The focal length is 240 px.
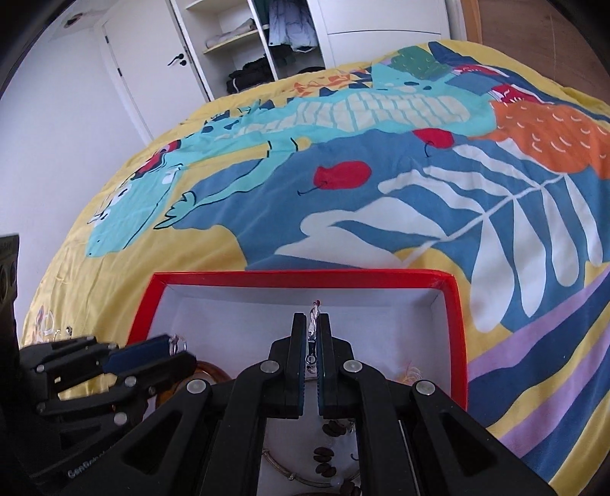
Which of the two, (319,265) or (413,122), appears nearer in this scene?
(319,265)

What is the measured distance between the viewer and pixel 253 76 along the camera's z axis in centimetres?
104.5

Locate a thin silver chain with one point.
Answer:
(314, 316)

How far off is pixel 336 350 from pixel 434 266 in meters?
0.083

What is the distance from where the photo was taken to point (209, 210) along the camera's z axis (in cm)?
25.1

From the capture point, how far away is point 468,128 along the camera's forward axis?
0.783ft

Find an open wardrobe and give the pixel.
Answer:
[267,46]

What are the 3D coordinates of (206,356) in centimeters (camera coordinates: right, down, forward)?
(-7.3, 6.8, 14.4)

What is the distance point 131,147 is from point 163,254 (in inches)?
89.40

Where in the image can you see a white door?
[145, 69]

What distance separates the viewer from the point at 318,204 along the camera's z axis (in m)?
0.209

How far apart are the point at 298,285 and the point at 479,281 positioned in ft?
0.375

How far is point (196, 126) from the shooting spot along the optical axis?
1.944 ft

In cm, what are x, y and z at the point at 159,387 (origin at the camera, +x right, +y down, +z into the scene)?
(-8.1, 6.9, 9.4)

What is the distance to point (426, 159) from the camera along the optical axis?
0.695ft

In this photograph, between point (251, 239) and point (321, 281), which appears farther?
point (251, 239)

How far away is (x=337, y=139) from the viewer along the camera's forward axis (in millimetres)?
280

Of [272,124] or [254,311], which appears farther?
[272,124]

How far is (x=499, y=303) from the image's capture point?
10.9 cm

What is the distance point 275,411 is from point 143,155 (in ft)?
3.349
